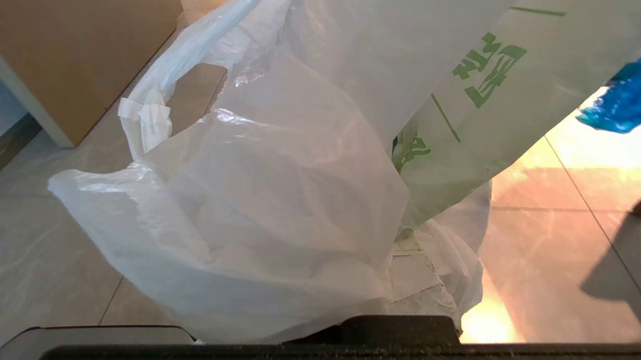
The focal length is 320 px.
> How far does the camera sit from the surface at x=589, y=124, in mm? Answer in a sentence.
The camera is separated from the surface at x=589, y=124 by 1133mm.
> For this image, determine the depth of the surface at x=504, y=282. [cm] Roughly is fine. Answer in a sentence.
Along the camera's viewing axis, the surface at x=504, y=282 is 75cm out.
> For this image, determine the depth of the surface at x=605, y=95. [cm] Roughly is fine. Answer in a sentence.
The camera sees the surface at x=605, y=95 at a depth of 118cm.
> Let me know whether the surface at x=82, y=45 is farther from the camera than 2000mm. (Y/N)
N.
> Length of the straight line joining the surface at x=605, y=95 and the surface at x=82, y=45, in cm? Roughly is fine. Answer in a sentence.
The surface at x=605, y=95 and the surface at x=82, y=45 are 191cm apart.
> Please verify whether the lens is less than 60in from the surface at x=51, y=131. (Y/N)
Y.
